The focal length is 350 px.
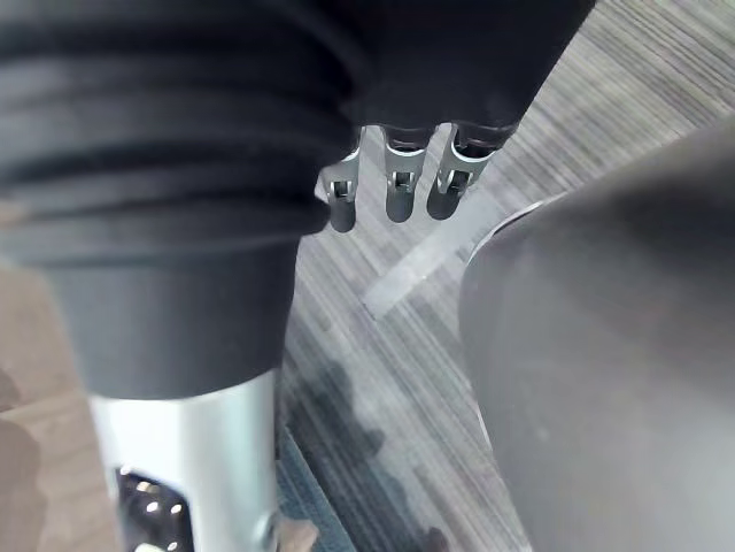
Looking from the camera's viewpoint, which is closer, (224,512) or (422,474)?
(224,512)

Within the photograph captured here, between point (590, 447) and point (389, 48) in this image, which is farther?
point (590, 447)

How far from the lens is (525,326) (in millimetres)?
157

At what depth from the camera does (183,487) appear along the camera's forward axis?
2.55 inches

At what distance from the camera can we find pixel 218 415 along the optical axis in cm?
6.6

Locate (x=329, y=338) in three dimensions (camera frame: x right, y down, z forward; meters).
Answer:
(-0.062, 0.105, 0.735)

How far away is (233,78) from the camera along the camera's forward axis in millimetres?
46

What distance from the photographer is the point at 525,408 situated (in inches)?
5.94

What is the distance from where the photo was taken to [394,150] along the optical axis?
6.07 inches

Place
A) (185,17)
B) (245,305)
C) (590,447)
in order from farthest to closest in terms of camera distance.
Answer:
1. (590,447)
2. (245,305)
3. (185,17)

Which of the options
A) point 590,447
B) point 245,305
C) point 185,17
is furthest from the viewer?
point 590,447

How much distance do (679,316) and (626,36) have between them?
26.98 inches

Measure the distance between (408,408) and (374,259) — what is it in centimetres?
29.5

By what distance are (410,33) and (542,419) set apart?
0.467 ft

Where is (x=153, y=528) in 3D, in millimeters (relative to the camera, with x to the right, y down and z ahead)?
(-38, 44, 63)

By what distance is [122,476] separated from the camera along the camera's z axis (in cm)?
6.4

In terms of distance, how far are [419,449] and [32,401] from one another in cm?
56.7

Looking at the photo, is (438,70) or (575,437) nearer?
(438,70)

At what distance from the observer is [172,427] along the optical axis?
0.062m

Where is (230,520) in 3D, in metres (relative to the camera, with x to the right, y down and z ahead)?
(-0.025, 0.046, 0.068)

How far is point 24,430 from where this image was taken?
0.392 meters

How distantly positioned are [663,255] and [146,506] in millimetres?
165

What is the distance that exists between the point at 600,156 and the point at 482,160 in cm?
53.1
